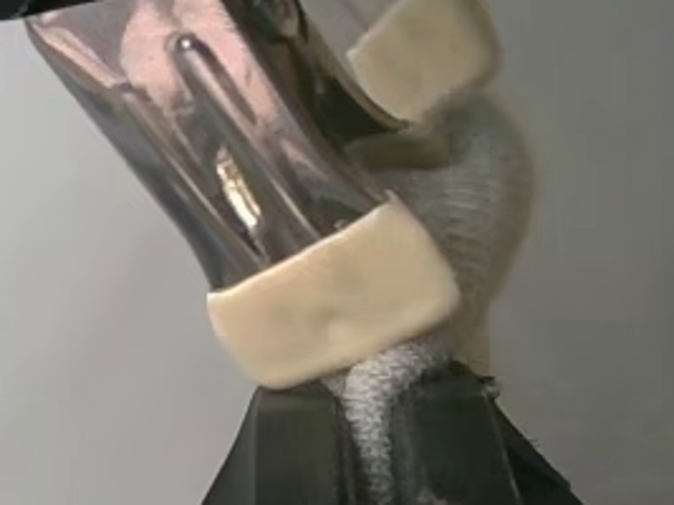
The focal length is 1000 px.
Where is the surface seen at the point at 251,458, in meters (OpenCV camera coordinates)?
(-0.007, 0.017, 0.082)

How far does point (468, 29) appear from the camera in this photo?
12.3 cm

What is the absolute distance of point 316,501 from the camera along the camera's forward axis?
0.074m

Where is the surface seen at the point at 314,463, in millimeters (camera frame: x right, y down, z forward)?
(-2, 17, 79)

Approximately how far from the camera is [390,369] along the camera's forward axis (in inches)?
3.45

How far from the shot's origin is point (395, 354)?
8.8 cm

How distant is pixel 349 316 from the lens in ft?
0.289

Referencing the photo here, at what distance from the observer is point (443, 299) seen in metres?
0.088

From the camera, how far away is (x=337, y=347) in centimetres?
8.8

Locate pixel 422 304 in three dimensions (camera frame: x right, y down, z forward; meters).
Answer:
(0.008, 0.005, 0.087)

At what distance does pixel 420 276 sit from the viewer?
8.7 cm

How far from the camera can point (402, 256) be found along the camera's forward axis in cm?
8.7
